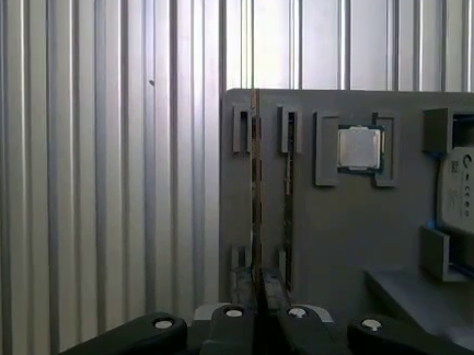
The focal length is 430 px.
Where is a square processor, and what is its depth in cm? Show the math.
Pixel: (361, 142)
Edges: (337, 150), (383, 150)
Size in the image = 383 - 337 = 46 px
Physical size ≈ 3.5 cm
Depth = focal length × physical size / size in the image = 430 × 3.5 / 46 = 32.7 cm
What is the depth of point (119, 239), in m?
0.351
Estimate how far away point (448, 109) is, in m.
0.304
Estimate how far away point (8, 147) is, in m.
0.351
